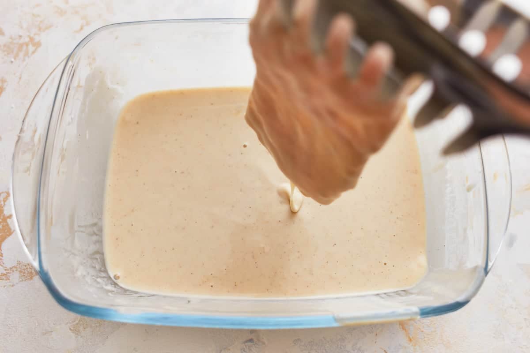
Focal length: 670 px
Along its longest axis, the beige batter near (247, 212) measures 0.218m.
The depth of the beige batter near (247, 212) is 0.456m.
